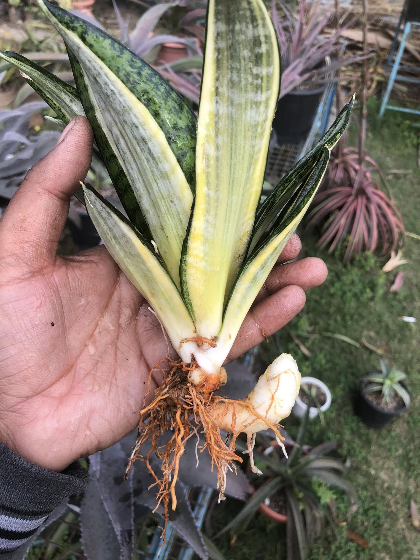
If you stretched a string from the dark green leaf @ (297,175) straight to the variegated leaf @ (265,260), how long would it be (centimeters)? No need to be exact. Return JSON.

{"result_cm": 5}

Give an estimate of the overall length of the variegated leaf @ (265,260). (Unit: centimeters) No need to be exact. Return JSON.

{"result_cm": 12}

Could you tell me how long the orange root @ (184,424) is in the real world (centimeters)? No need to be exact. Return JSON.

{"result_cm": 11}

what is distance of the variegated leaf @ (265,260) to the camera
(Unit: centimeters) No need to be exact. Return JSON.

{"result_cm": 27}

